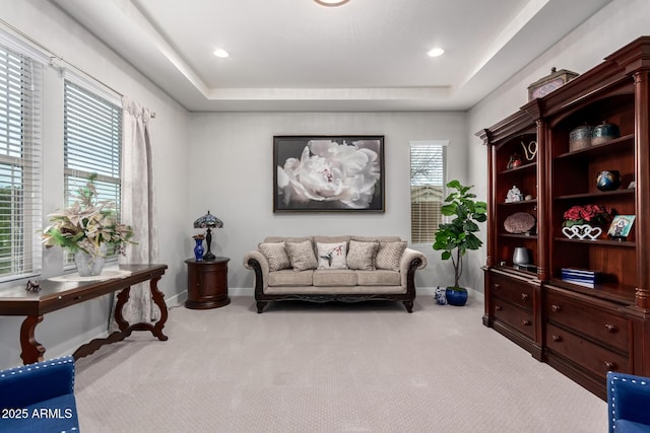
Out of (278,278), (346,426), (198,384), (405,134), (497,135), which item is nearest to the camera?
(346,426)

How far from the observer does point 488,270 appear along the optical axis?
360 cm

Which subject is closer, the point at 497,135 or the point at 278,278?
the point at 497,135

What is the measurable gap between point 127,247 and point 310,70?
9.64ft

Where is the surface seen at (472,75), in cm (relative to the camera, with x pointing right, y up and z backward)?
(178, 170, -394)

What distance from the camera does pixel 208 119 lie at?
204 inches

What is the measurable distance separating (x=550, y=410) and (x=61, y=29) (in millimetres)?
4545

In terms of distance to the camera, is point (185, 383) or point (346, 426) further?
point (185, 383)

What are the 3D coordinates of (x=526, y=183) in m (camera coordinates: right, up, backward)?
(2.21, 0.37, -3.58)

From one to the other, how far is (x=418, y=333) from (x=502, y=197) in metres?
1.72

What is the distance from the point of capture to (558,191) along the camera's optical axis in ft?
8.92

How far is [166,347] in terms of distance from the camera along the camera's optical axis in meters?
3.01

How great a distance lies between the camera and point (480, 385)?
228 cm

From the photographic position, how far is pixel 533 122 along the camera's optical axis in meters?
2.88

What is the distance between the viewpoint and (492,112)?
4.44m

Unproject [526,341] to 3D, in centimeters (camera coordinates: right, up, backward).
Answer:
(180, -111, -291)

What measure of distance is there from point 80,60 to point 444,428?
3.99 m

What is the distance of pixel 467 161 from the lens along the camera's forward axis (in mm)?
5160

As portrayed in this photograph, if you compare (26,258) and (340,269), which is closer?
(26,258)

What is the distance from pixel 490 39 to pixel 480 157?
69.2 inches

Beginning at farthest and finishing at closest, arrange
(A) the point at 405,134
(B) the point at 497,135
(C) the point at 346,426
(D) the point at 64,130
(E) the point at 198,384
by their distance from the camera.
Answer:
(A) the point at 405,134, (B) the point at 497,135, (D) the point at 64,130, (E) the point at 198,384, (C) the point at 346,426

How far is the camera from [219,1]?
2787mm

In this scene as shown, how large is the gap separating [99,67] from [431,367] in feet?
13.3
